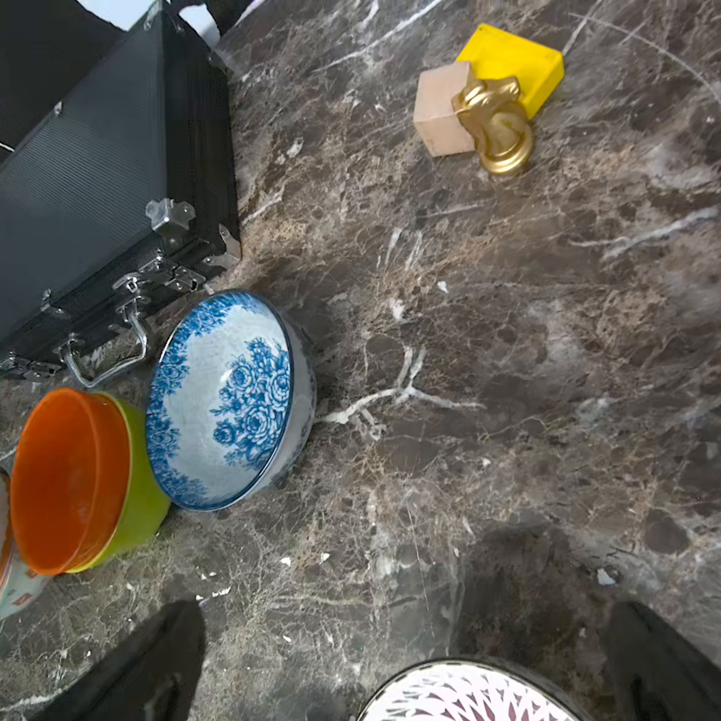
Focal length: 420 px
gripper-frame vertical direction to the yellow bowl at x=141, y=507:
Down.
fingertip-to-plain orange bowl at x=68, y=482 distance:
0.315 m.
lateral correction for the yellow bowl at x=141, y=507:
Left.
